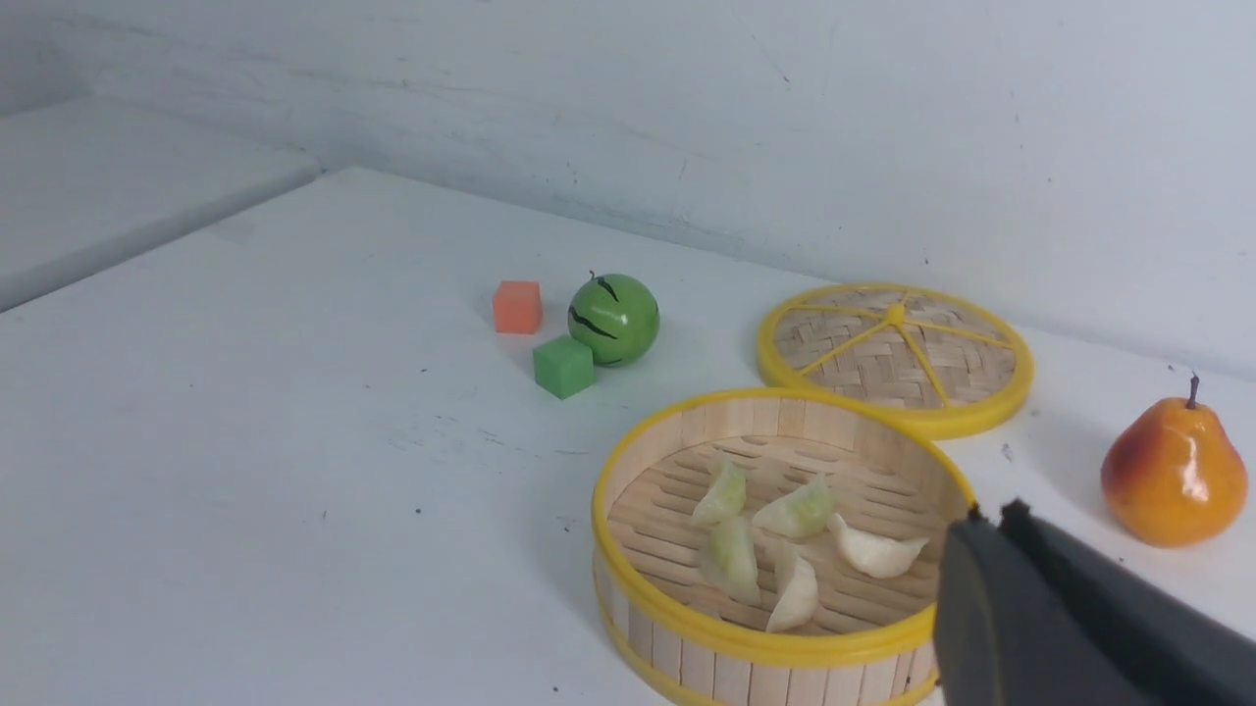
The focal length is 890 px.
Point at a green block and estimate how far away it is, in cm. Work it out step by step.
Pixel: (564, 374)
Edges: (534, 379), (592, 354)
Size in pixels = √((592 - 534)² + (379 - 354)²) = 63 px
Physical size ≈ 5.3 cm
Depth = focal length × physical size / size in pixels = 890 × 5.3 / 63 = 74.9 cm
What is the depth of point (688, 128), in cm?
91.0
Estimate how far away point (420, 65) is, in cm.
104.6
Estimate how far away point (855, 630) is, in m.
0.472
